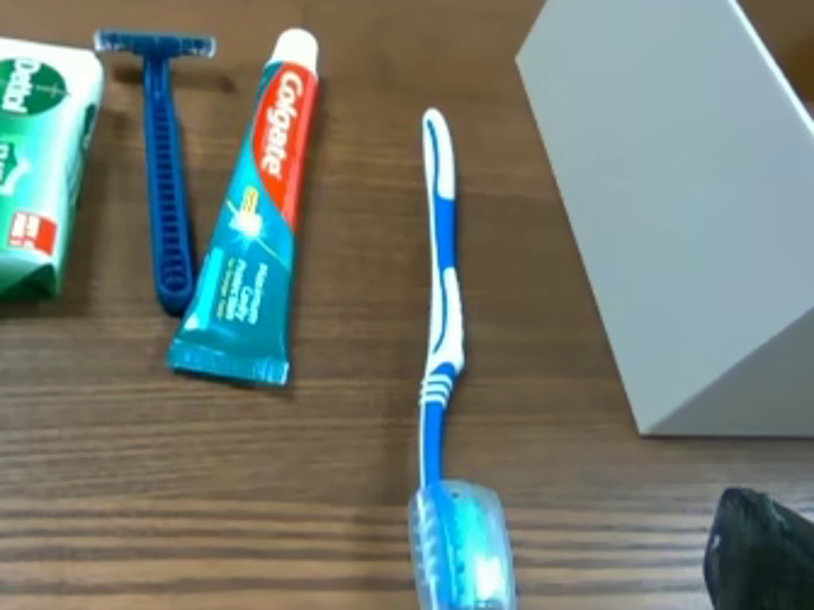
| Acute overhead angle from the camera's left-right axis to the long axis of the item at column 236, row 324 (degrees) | 89 |
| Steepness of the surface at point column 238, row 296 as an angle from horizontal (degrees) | 8 |
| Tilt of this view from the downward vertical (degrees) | 38 |
